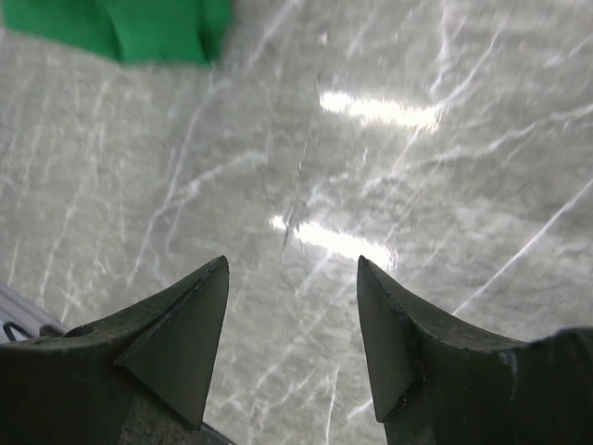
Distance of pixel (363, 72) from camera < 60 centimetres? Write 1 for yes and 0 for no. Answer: 1
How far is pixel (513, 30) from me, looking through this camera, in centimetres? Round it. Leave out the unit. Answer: 23
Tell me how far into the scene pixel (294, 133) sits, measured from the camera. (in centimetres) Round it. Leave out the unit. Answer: 31
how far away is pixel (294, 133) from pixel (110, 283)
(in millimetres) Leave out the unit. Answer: 315
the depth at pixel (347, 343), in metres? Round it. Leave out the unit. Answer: 0.31
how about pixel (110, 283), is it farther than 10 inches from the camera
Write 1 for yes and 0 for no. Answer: 1
